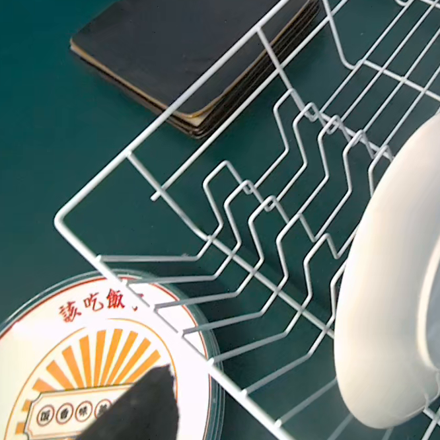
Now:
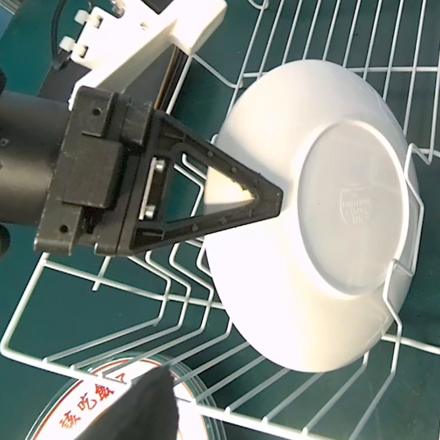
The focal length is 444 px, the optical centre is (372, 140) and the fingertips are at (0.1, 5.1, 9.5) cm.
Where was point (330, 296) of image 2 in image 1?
[421, 360]
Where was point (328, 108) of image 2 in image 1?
out of view
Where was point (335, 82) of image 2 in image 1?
out of view
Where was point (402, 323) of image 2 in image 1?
out of view
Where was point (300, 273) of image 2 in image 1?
[414, 327]
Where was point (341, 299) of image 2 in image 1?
[428, 367]
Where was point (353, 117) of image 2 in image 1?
out of view
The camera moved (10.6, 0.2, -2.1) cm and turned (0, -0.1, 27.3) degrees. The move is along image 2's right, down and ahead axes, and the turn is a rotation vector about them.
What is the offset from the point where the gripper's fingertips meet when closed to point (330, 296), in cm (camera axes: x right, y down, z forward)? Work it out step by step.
In image 1: (421, 360)
Lens distortion: small
With the camera's turn undone = (421, 360) rotated by (0, 0.1, -27.3) degrees = (517, 313)
Shift in x = 517 - 330 = 187 px
Pixels from centre = 517 - 372 = 145 px
Depth = (focal length × move right - pixels from centre × move ahead) / shift = (444 × 10.6 - 145 × (-2.1)) / 187 = (4706.4 - (-304.5)) / 187 = 5010.9 / 187 = 26.8 cm
Right of the camera ≈ -2.5 cm
Down from the camera ≈ 8.8 cm
From the fingertips = (right, down, depth) - fingertips = (-2.5, 8.8, 26.8) - (0.1, 5.1, 9.5) = (-2.6, 3.7, 17.3) cm
Between the fingers? no
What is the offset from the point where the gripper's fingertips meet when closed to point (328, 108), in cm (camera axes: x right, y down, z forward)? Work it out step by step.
In image 1: out of view, so can't triangulate
Estimated depth ≈ 30.4 cm
Right of the camera ≈ -3.0 cm
Down from the camera ≈ -2.0 cm
From the fingertips = (right, down, depth) - fingertips = (-3.0, -2.0, 30.4) - (0.1, 5.1, 9.5) = (-3.1, -7.1, 20.9) cm
Between the fingers? no
